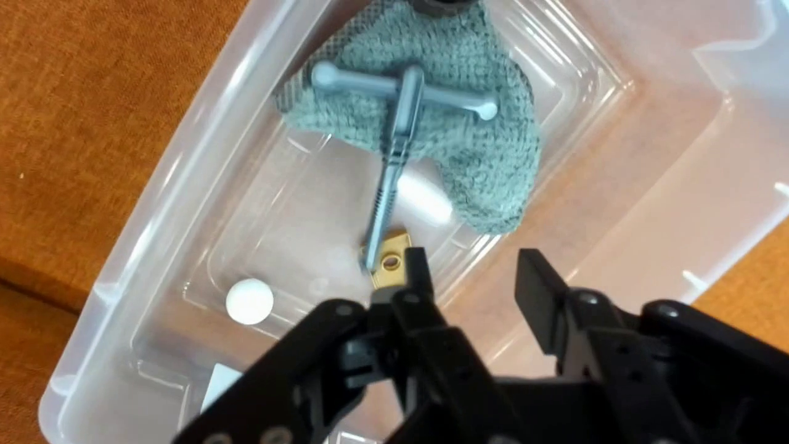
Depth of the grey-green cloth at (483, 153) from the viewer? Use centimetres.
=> 27.7
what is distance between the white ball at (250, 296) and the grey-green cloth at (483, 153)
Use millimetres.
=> 221
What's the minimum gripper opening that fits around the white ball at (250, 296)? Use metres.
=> 0.037
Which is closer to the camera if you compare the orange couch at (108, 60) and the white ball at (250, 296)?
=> orange couch
